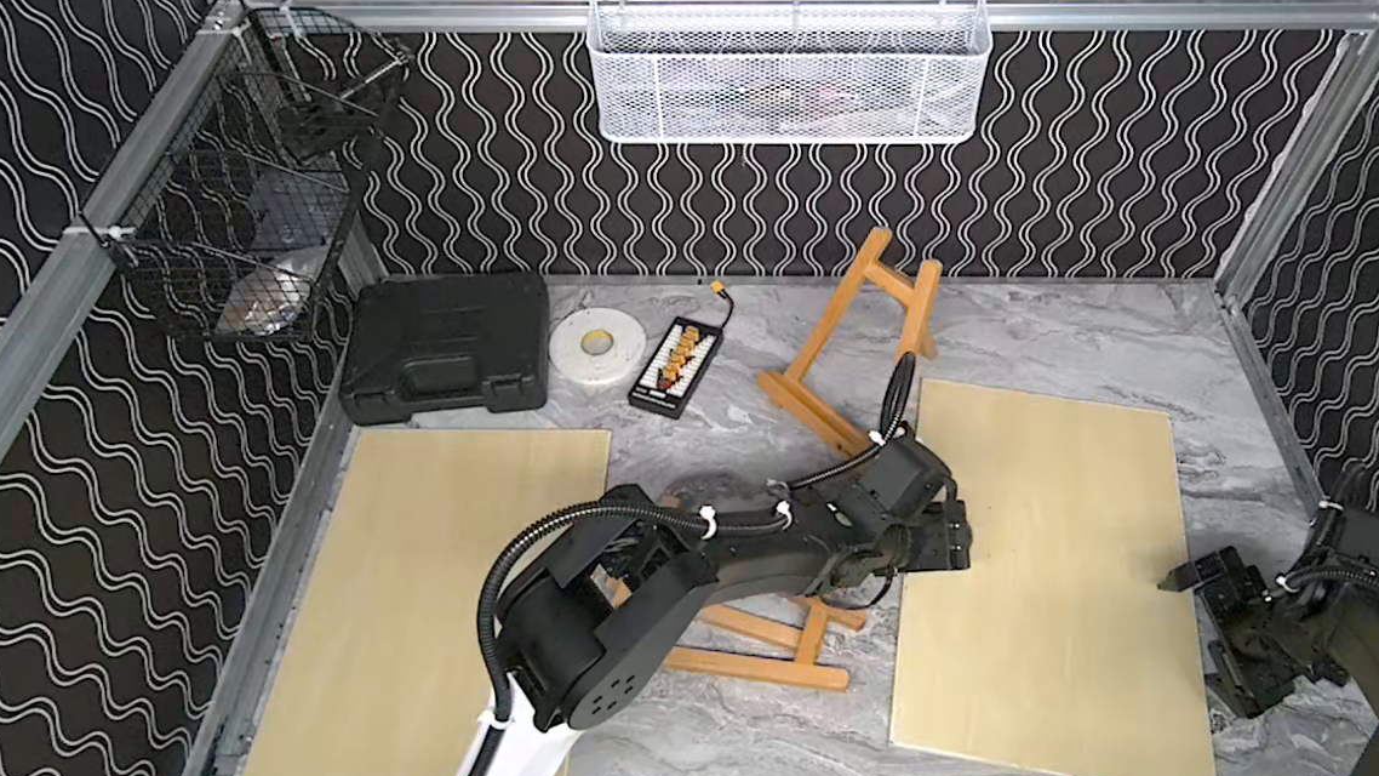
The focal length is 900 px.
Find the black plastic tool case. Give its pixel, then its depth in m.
(419, 347), 1.082 m
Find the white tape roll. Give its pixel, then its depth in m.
(596, 349), 1.152 m
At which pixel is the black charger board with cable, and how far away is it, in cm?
(665, 384), 110.0 cm
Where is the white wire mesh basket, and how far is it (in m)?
(816, 56), 0.611 m
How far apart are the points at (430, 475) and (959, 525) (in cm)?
60.0
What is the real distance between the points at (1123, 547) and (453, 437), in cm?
76.9
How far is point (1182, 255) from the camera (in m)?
1.23
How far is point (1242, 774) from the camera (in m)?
0.84
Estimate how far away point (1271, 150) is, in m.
1.10
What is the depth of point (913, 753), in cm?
85.0
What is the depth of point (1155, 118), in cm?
107.8
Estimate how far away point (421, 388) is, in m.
1.07
